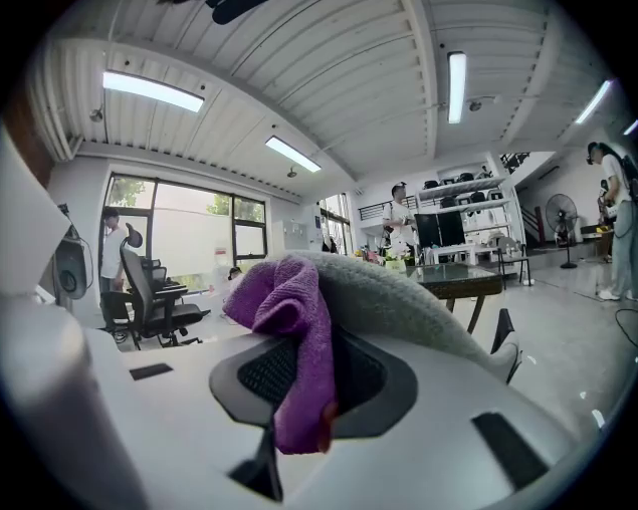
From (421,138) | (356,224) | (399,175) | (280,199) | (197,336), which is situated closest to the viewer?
(197,336)

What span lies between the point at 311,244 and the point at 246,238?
187.9 centimetres

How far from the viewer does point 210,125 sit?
1586 millimetres

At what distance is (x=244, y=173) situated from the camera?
3.073m

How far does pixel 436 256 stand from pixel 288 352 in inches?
95.38

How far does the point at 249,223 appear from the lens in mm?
3718

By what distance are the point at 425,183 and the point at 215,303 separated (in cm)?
461.0

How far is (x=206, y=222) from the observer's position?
2.889 meters

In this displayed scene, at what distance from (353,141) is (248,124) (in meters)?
1.894

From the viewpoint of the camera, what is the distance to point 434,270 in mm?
736

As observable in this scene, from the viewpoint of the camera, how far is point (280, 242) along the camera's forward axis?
3.691m

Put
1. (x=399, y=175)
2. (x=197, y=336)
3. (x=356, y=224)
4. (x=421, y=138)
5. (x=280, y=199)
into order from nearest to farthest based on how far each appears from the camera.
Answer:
(x=197, y=336), (x=421, y=138), (x=399, y=175), (x=280, y=199), (x=356, y=224)

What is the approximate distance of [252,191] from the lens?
3.547 m

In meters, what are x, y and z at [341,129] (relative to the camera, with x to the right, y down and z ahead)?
(0.385, -2.177, 2.156)

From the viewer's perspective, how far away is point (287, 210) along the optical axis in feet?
14.765

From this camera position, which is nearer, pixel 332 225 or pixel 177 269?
pixel 177 269

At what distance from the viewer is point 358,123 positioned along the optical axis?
2048 millimetres

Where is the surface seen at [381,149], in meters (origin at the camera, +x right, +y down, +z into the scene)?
(1.336, -2.260, 2.717)

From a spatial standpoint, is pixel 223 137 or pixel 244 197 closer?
pixel 223 137

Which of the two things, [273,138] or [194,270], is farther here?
[194,270]

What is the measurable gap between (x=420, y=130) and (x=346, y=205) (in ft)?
13.525

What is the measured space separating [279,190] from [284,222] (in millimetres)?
1170

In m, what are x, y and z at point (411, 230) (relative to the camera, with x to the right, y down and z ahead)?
(1.447, -0.380, 2.154)
